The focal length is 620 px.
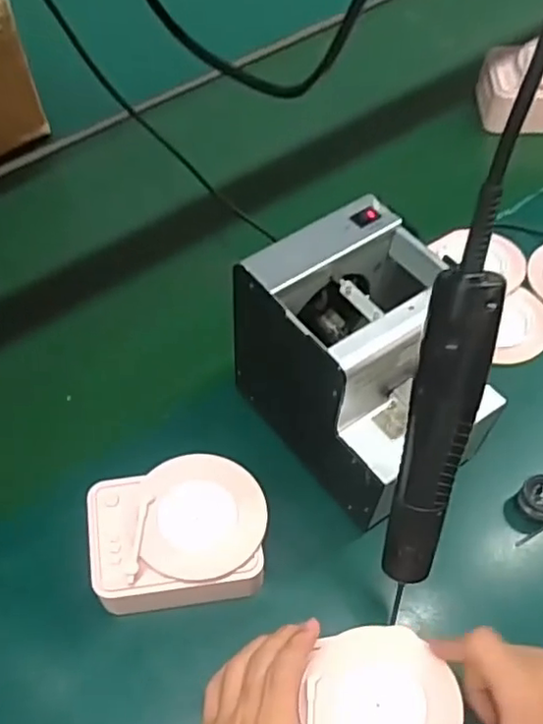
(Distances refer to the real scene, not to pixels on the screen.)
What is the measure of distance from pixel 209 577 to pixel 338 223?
27.4 centimetres

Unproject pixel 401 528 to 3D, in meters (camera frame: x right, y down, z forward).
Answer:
(0.086, 0.113, 0.395)

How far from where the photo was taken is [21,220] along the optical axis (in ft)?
2.66

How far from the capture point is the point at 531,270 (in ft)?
2.19

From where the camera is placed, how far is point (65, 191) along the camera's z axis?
84.3cm

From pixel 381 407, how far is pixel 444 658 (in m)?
0.19

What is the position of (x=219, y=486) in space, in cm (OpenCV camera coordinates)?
(-3.9, 9.9, 45.6)

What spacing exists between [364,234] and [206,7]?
2.695 ft

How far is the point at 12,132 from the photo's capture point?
0.77 metres

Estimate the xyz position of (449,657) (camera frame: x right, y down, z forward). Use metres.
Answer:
(0.118, 0.196, 0.372)

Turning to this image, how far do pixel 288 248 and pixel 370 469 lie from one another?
168 mm

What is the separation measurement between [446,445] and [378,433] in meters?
0.10

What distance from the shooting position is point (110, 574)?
41.6 centimetres

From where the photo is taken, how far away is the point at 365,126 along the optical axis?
844mm

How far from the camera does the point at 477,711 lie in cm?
35.2

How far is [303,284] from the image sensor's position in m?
0.48

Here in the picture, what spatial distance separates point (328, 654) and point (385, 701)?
4.7 centimetres

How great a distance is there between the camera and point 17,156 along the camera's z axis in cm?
78.7
